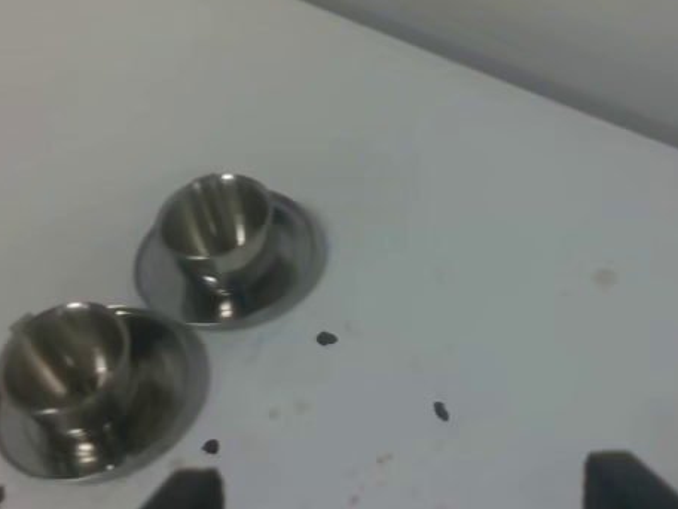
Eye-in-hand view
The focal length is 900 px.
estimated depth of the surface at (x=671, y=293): 42.3 cm
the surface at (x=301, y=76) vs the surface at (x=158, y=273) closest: The surface at (x=158, y=273)
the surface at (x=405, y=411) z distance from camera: 40.2 cm
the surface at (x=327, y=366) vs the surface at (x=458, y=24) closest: The surface at (x=327, y=366)
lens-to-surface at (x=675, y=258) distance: 43.6 cm
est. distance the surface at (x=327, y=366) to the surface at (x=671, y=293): 16.5 cm
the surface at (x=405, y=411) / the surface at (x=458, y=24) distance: 28.8 cm
